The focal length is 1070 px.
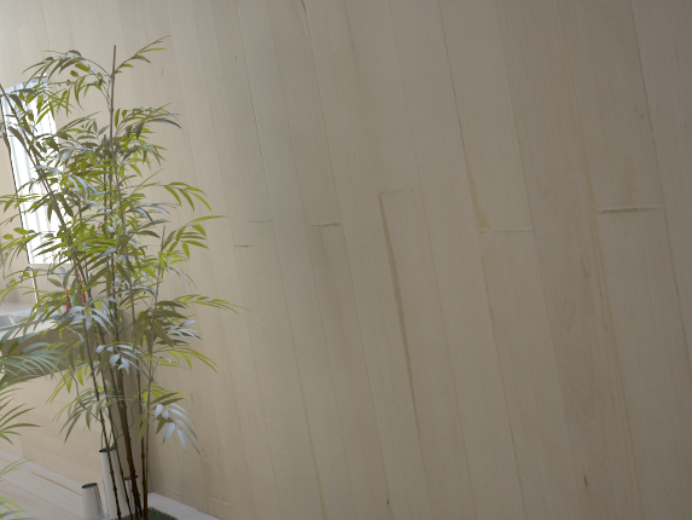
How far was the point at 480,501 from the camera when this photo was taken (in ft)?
9.44

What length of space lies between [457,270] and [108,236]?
45.0 inches

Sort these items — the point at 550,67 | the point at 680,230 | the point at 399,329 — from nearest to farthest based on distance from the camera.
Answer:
the point at 680,230, the point at 550,67, the point at 399,329

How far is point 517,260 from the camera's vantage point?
2.58 meters

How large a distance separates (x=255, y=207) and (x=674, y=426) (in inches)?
62.4

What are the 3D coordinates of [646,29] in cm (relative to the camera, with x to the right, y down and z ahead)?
(60, -46, 216)

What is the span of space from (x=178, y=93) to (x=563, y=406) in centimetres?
184

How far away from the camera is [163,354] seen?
4216mm

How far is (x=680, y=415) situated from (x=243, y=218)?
1.67 metres

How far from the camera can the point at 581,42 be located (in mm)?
2296

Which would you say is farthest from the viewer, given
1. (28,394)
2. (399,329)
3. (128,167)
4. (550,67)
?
(28,394)

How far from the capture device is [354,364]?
320 cm

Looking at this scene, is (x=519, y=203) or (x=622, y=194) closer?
(x=622, y=194)

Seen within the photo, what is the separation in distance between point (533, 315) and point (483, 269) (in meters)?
0.18

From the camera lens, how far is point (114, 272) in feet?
10.8

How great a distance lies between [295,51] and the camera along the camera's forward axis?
10.2ft

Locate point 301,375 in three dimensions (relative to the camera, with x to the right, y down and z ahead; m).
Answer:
(-0.14, 0.37, 3.44)

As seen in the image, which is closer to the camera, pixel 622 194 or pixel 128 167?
pixel 622 194

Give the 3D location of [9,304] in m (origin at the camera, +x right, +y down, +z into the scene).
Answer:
(-1.76, 0.23, 5.51)

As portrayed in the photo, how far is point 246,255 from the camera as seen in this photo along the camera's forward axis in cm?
356

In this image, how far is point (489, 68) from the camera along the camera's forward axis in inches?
99.3

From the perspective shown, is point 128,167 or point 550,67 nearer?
point 550,67

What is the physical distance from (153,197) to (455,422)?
1.66 metres
